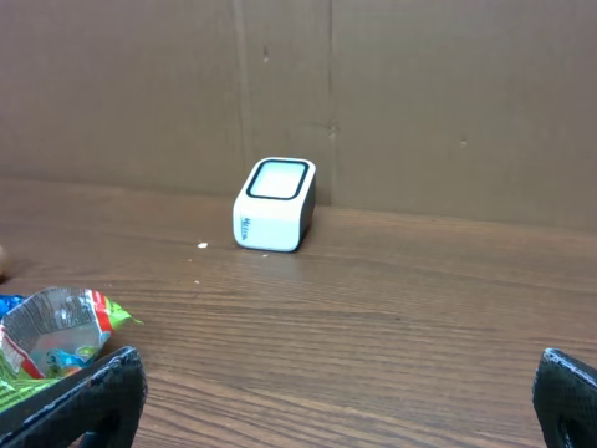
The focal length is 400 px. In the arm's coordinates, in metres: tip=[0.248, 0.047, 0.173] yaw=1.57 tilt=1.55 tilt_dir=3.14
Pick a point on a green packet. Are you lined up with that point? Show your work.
Green packet: at (49, 337)
Going straight down, the gripper lands: below the image
Gap right in the image: about -0.221 m
Gap up in the image: about 0.166 m
Image right, in the arm's axes = (cos(yaw), sin(yaw)) = (cos(1.57), sin(1.57)) = (0.001, 1.000)
Image up, in the arm's axes = (-sin(yaw), cos(yaw)) = (-1.000, 0.001)
Move = gap right * image right + gap up * image up = -0.221 * (0.001, 1.000) + 0.166 * (-1.000, 0.001) = (-0.166, -0.221) m
New position = tip + move = (0.248, 0.047) + (-0.166, -0.221) = (0.082, -0.174) m
Length of the move = sqrt((-0.166)^2 + (-0.221)^2) = 0.276 m
Lined up (within 0.02 m)? 0.276 >= 0.02, so no
